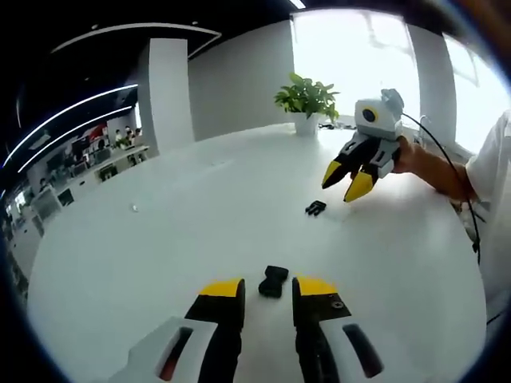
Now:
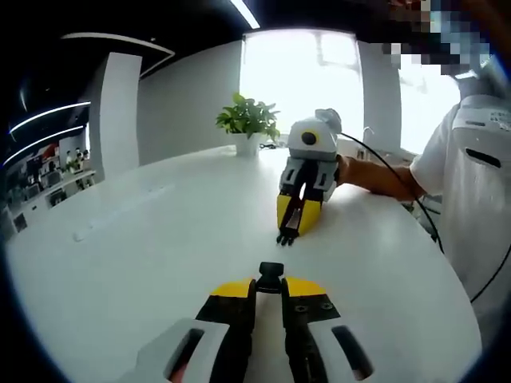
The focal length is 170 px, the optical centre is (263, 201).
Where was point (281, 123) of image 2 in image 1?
[338, 104]
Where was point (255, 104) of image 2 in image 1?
[312, 84]
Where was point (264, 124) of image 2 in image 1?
[323, 104]
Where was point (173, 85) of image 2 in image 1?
[225, 65]
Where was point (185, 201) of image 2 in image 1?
[247, 176]
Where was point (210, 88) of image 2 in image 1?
[263, 67]
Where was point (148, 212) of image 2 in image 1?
[209, 185]
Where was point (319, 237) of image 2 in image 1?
[373, 222]
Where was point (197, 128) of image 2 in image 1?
[253, 105]
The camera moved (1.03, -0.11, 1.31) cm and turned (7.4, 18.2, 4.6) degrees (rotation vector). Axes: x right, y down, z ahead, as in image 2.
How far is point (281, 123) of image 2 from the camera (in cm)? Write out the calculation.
Match in image 1: (338, 104)
Lens distortion: too large to triangulate
Depth: about 212.9 cm
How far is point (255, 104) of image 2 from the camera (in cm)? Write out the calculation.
Match in image 1: (312, 84)
Lens distortion: too large to triangulate
Depth: about 83.9 cm
